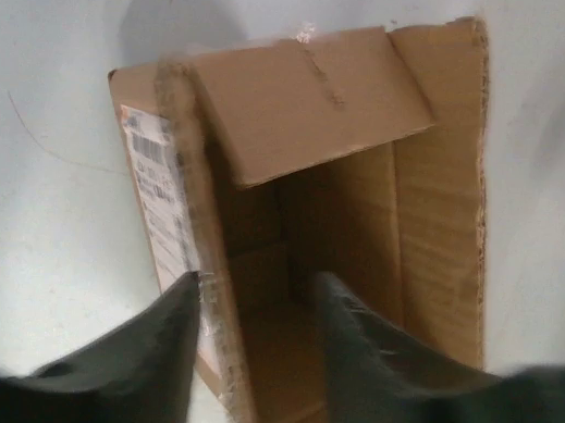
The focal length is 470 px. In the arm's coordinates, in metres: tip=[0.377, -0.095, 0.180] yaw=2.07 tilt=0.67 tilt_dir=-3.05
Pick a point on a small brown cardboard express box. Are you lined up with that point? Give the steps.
Small brown cardboard express box: at (305, 141)
Spot straight below the gripper: (181, 183)
Offset right in the image ≈ 0.022 m
Offset up in the image ≈ 0.042 m
Image right, in the arm's axes = (cos(yaw), sin(yaw)) = (cos(2.07), sin(2.07)) = (-0.479, 0.878)
Image up, in the arm's axes = (-sin(yaw), cos(yaw)) = (-0.878, -0.479)
Move = offset right × image right + offset up × image up = 0.022 × (-0.479, 0.878) + 0.042 × (-0.878, -0.479) = (-0.047, -0.001) m
New position = tip + move = (0.377, -0.095) + (-0.047, -0.001) = (0.330, -0.096) m
Length of the move = √((-0.047)² + (-0.001)²) = 0.047 m
Lined up (within 0.02 m)? 0.047 ≥ 0.02, so no
